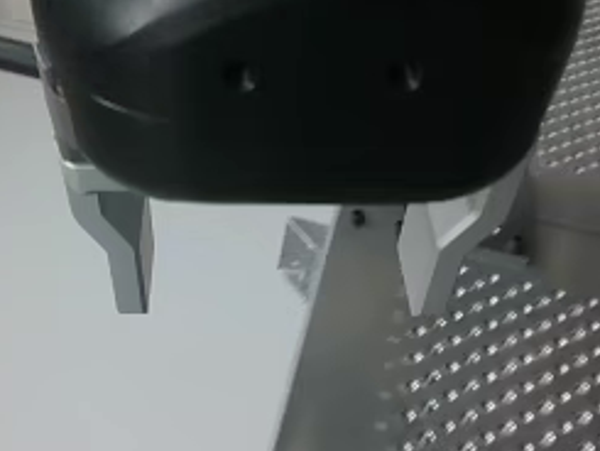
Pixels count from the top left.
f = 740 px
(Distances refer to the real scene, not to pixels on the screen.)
The vector from the point at (182, 300) to the point at (574, 172) has a length of 30.5 centimeters.
From where the picture was taken, the point at (331, 339) is about 42.2 centimeters away.
The point at (500, 297) appears at a camera distance of 46.8 centimeters.
The distance between the lens and the point at (574, 192) is 56.1 centimeters.
Measured from the camera, the point at (182, 300) is 51.0 centimeters away.
